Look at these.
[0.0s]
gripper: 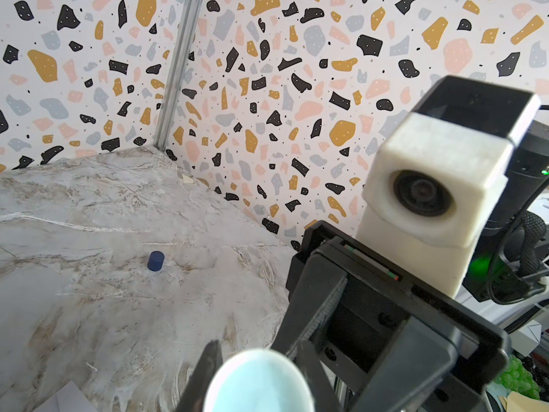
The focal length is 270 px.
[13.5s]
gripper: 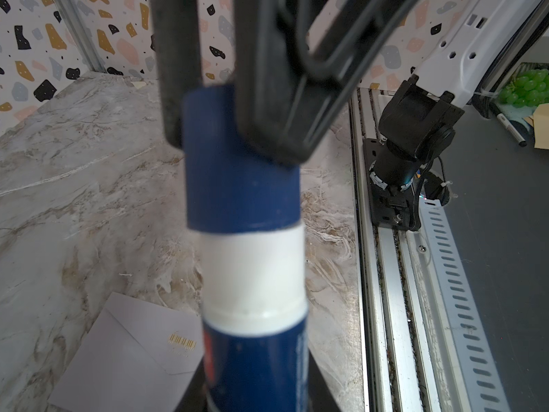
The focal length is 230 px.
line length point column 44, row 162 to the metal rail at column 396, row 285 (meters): 0.620
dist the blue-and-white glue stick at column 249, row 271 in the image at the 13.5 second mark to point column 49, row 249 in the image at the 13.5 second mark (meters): 0.415
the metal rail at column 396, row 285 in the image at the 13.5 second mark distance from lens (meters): 0.314
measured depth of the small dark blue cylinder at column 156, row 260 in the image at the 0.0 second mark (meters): 0.479
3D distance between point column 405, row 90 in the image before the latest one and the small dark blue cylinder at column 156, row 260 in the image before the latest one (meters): 0.628
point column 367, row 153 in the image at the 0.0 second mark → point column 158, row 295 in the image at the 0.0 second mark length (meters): 0.555
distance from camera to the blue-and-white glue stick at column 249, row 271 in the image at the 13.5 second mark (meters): 0.043
